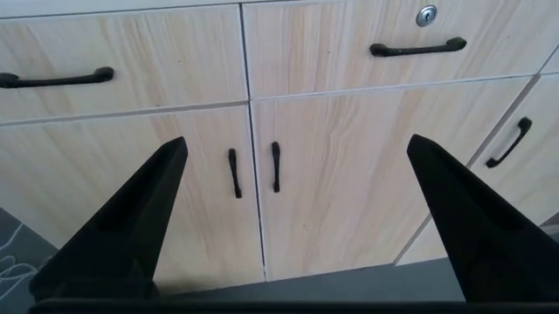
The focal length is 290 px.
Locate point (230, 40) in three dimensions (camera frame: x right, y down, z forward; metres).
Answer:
(-0.056, -0.140, 0.338)

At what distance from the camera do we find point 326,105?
18.09 inches

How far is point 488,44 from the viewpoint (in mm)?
419

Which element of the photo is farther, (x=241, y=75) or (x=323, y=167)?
(x=323, y=167)

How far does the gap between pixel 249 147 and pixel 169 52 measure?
8.27 inches

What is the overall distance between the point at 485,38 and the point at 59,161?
2.211 ft

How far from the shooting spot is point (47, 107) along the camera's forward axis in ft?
1.207

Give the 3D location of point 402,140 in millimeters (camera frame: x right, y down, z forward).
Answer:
(251, -35, 575)

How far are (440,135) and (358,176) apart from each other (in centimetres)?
18.6

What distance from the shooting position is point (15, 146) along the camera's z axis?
414 mm

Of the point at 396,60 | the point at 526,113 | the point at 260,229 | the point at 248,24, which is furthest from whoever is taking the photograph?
the point at 260,229

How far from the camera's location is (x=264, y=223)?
2.455 ft

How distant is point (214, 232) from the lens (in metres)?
0.750

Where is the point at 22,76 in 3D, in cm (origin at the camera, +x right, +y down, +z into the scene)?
(-29.5, -9.5, 32.9)

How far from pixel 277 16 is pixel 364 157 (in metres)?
0.365

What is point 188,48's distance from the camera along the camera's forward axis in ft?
1.102

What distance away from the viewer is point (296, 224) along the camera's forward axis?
78.6 centimetres

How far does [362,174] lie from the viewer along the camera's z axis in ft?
2.128

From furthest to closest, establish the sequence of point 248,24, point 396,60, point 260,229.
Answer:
1. point 260,229
2. point 396,60
3. point 248,24

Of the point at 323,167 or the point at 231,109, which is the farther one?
the point at 323,167

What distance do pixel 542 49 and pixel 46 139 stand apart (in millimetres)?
759

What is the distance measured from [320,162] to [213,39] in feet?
1.084

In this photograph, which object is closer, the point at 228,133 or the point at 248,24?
the point at 248,24
